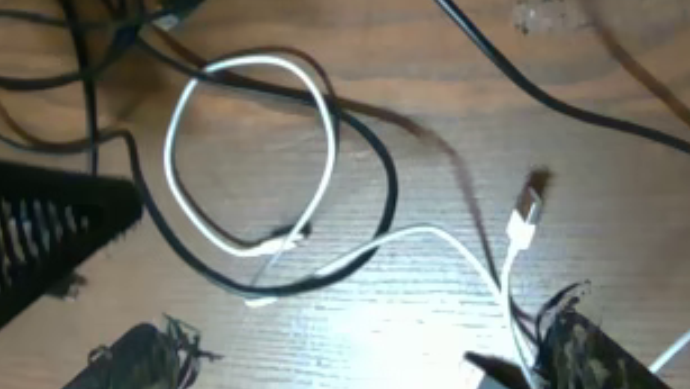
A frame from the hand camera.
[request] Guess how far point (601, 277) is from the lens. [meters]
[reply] Approx. 0.342 meters.
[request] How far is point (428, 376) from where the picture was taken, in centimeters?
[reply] Approx. 38.1 centimeters.
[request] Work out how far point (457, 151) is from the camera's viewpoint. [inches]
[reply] Approx. 13.7 inches.
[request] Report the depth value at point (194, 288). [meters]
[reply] Approx. 0.413 meters.
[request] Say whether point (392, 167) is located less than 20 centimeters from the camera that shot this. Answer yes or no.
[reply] No.
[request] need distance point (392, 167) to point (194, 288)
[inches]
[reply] Approx. 5.4 inches.
